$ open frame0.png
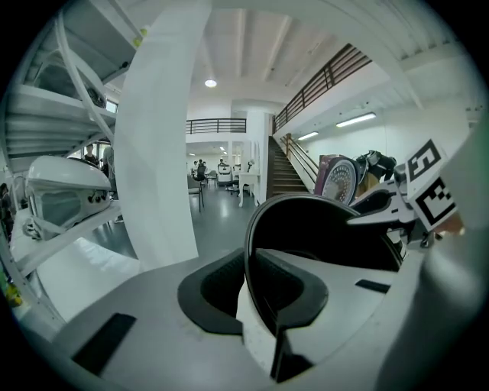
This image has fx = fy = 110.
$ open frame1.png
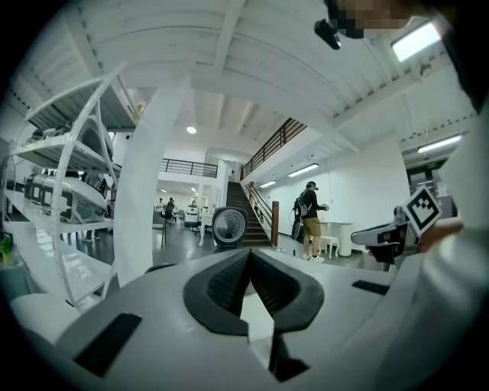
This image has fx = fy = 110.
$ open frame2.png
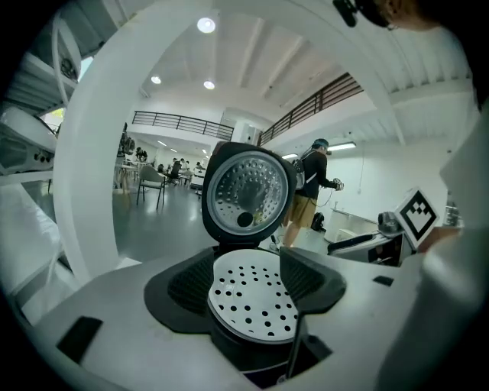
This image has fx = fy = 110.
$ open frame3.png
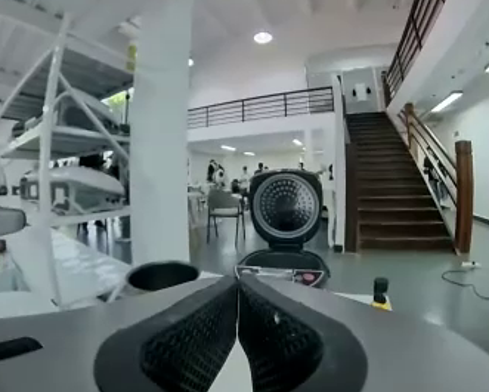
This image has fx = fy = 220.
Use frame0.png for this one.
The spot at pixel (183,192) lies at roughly 1.7 ft from the camera.
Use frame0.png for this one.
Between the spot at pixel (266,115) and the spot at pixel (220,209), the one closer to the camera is the spot at pixel (266,115).
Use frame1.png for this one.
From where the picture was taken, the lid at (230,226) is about 2.6 ft away.
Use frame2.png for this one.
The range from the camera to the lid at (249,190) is 1.0 ft.
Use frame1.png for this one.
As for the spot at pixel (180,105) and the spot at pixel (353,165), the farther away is the spot at pixel (353,165).
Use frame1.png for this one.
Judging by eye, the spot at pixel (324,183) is 9.9 ft from the camera.
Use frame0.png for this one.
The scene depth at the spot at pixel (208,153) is 17.7 ft.
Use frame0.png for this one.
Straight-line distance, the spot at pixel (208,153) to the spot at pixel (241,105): 9.5 ft.
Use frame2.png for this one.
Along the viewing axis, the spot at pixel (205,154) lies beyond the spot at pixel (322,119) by 11.3 ft.
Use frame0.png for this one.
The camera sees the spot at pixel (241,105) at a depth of 15.9 ft.
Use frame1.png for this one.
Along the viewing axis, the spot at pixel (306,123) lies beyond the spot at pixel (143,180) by 3.0 ft.
